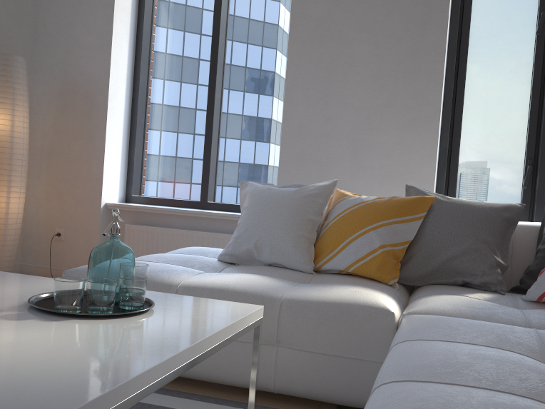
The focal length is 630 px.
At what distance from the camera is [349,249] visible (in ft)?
9.15

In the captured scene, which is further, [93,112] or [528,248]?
[93,112]

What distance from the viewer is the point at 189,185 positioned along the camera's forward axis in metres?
4.85

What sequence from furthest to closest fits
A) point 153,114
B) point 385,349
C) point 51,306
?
point 153,114, point 385,349, point 51,306

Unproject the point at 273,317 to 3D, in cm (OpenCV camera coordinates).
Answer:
(0, 41, 227)

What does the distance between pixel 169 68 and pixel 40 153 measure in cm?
116

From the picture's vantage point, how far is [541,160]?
4051mm

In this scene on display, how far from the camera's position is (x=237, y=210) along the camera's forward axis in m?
4.61

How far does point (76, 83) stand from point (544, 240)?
3.35m

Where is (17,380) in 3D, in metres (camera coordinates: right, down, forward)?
(-0.43, 0.30, 1.05)

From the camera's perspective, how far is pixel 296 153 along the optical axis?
414 centimetres

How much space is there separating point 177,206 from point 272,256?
1987mm

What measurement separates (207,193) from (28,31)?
1787 millimetres

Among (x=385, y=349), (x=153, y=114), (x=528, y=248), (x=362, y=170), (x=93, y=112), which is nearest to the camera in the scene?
(x=385, y=349)

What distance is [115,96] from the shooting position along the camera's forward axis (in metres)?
4.61

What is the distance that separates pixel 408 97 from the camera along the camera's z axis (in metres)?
3.94

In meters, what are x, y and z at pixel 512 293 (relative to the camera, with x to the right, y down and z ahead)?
(1.07, 0.39, 2.83)

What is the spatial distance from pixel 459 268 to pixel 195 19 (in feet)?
9.97

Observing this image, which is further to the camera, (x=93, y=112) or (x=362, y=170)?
(x=93, y=112)

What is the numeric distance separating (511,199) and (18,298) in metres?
3.39

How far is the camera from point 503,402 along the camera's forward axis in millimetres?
1187

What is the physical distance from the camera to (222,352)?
2323mm

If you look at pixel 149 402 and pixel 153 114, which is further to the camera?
pixel 153 114
